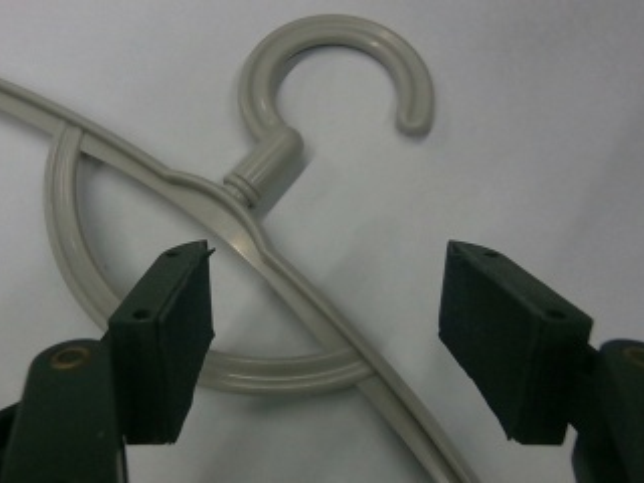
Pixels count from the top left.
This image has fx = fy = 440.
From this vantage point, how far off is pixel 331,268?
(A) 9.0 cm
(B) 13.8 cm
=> (B) 13.8 cm
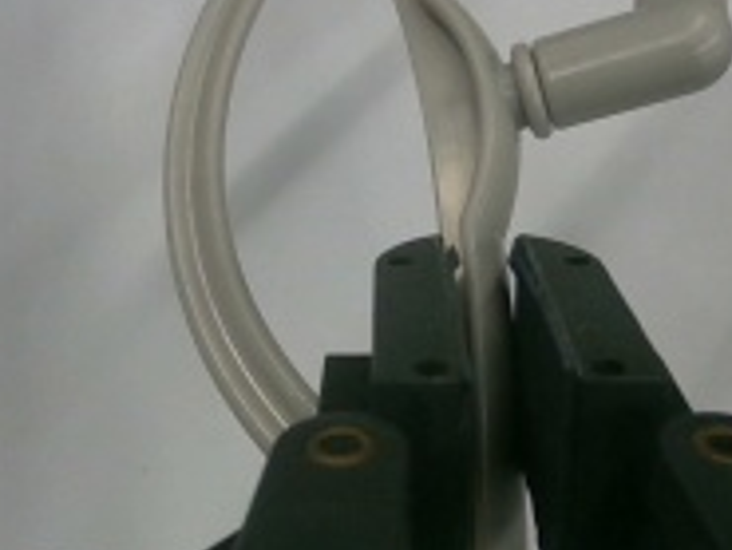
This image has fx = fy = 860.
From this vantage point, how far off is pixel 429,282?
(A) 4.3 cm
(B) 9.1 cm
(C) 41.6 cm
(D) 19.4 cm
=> (B) 9.1 cm
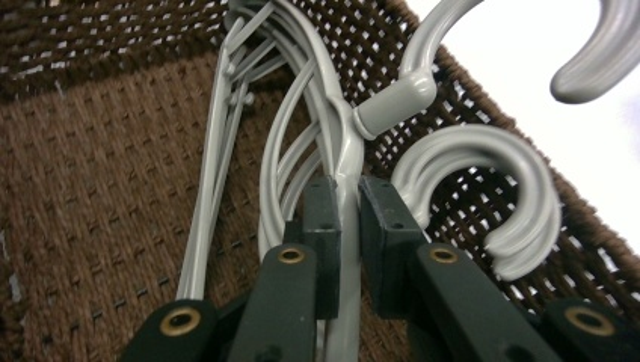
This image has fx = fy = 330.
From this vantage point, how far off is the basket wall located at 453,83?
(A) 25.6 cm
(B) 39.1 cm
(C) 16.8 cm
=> (C) 16.8 cm
